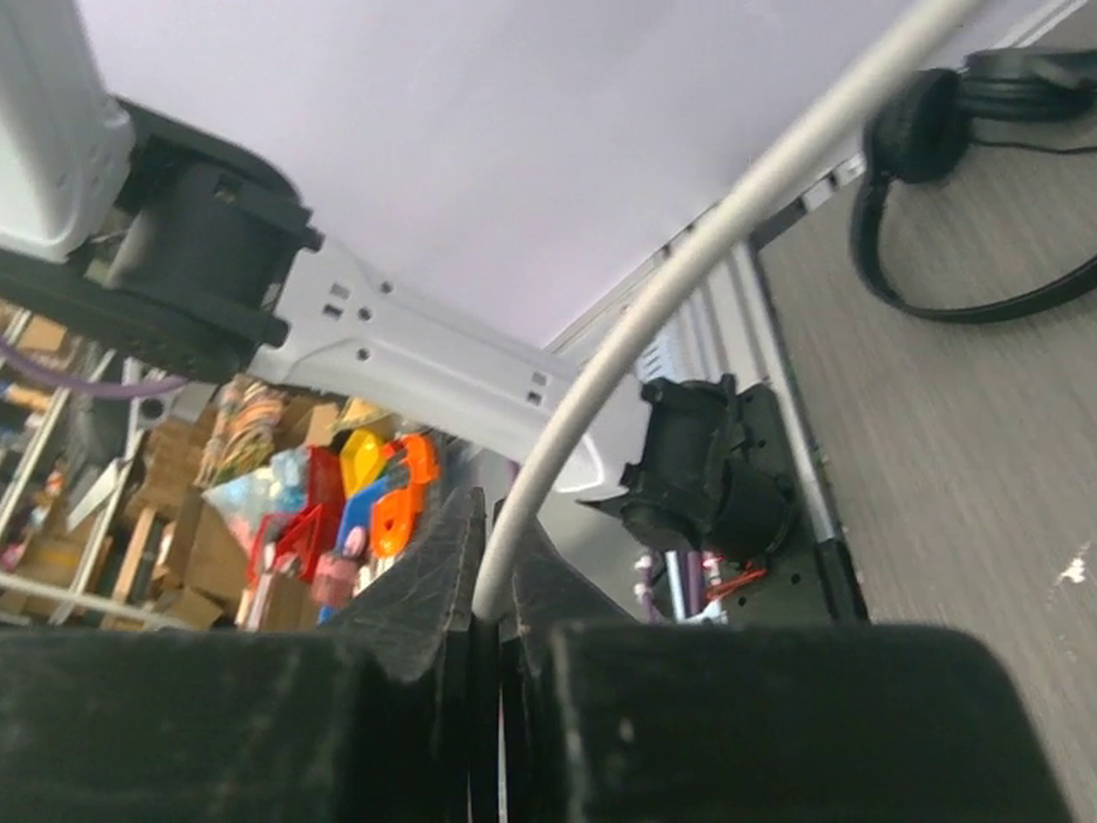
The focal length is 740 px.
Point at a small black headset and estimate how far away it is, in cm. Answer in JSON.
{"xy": [1017, 84], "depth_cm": 39.9}
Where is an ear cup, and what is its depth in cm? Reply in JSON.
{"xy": [917, 136], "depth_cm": 44.6}
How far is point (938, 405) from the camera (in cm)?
42.3
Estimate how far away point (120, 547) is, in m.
3.25
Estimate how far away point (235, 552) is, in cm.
321.2
